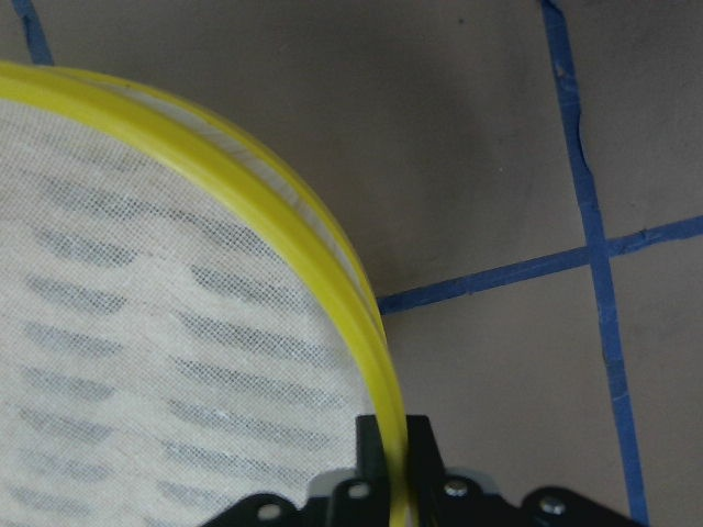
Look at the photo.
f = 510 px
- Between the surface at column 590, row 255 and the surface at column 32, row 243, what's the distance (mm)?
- 247 mm
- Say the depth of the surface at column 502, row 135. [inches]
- I'd estimate 9.9 in.
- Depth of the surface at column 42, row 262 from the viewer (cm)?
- 16.4 cm or so.
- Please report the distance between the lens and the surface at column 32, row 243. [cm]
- It's 16.1 cm away.
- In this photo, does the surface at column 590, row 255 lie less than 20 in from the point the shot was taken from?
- yes
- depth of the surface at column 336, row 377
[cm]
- About 16.5 cm from the camera.
